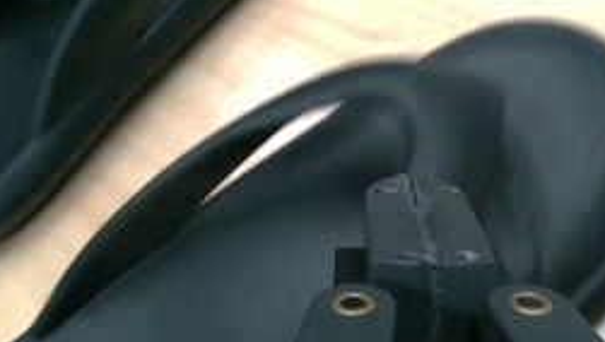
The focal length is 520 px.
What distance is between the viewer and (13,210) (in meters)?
0.23

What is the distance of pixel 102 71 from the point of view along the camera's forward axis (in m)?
0.23

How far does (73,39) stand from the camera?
22.0cm

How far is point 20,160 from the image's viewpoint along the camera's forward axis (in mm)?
226

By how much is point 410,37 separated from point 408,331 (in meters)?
0.17

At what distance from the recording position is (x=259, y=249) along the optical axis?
6.96 inches

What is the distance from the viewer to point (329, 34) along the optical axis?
0.24 m

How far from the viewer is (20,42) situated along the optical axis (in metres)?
0.26

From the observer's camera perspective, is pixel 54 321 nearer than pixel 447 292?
No

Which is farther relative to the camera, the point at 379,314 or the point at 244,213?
the point at 244,213

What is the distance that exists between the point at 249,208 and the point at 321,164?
2.9 centimetres

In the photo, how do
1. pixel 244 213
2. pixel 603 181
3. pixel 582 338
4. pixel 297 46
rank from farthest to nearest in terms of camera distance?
pixel 297 46, pixel 244 213, pixel 603 181, pixel 582 338

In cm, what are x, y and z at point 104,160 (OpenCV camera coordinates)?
(-8.7, -0.4, 24.7)

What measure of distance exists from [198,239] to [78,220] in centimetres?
7.6

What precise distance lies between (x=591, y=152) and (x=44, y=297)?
21.2 centimetres

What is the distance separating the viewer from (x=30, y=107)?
23.9cm

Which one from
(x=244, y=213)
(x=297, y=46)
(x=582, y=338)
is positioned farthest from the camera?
(x=297, y=46)

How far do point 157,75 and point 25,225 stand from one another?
0.09 m

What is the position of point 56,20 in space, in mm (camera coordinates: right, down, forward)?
(-114, -71, 264)

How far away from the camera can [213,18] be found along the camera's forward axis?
271 millimetres

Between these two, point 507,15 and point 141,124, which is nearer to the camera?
point 507,15

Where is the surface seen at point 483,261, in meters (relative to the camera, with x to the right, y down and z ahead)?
(0.027, 0.014, 0.075)

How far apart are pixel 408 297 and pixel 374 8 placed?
191 mm
